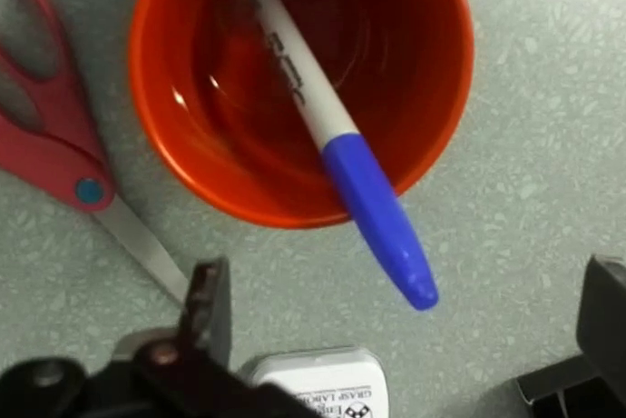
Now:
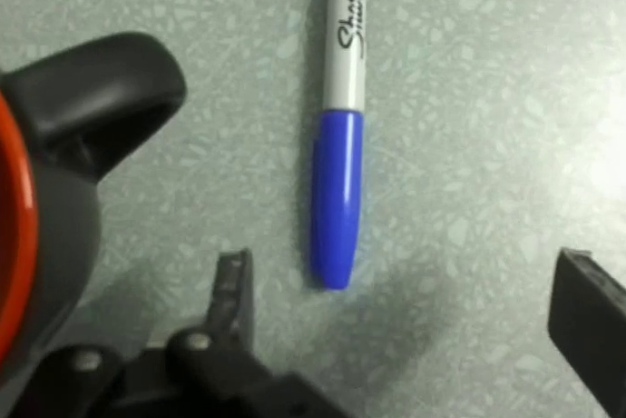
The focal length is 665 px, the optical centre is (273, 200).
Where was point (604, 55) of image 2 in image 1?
out of view
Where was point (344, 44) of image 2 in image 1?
out of view
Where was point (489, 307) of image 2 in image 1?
out of view
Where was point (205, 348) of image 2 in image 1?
on the gripper
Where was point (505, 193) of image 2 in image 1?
out of view
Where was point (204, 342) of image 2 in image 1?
on the gripper
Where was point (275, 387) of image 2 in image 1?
on the gripper
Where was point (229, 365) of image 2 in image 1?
on the gripper
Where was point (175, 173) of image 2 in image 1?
out of view
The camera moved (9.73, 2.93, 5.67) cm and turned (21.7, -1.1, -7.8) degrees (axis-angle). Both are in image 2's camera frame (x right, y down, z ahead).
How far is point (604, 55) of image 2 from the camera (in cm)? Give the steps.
In image 1: out of view, so can't triangulate
Estimated depth ≈ 19.9 cm
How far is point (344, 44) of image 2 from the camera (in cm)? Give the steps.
In image 1: out of view, so can't triangulate
Estimated depth ≈ 19.3 cm
